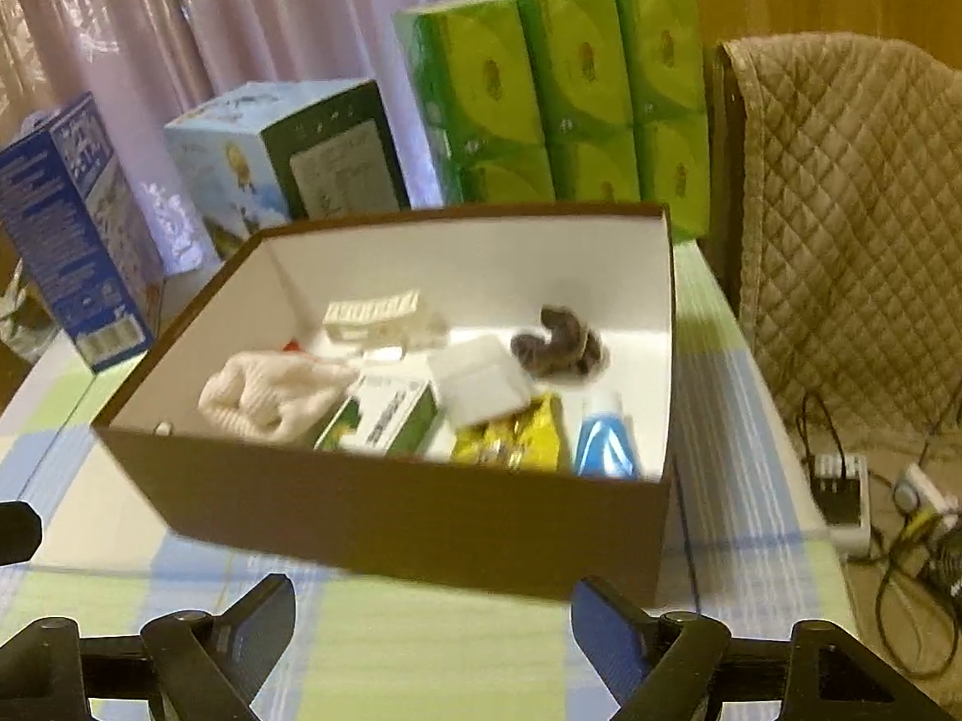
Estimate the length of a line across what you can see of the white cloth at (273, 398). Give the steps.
Real size ≈ 10.0 cm
Opposite edges: (200, 398), (340, 398)
Size in the image = 340 - 200 = 140 px
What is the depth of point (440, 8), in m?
0.38
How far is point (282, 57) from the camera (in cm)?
123.4
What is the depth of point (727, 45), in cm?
45.9
